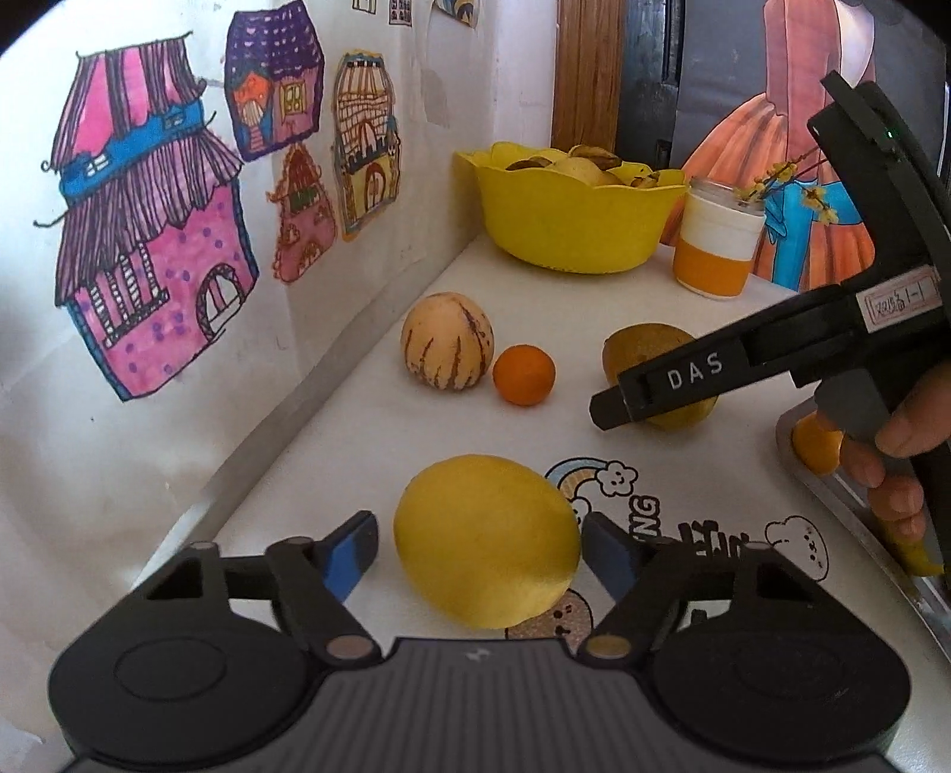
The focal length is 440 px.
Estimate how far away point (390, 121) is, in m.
0.218
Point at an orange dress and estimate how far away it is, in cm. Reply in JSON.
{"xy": [764, 132], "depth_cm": 50.3}
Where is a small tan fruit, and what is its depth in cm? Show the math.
Pixel: (447, 342)
Edges: (447, 292), (447, 389)
Size in the image = 389 - 292 = 97 px
Physical size ≈ 5.1 cm
Distance = focal length × physical size / size in the image = 440 × 5.1 / 97 = 23.1 cm
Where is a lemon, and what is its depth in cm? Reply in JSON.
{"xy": [487, 535], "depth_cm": 11.7}
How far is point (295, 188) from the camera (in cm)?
15.5
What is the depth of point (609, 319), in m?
0.320
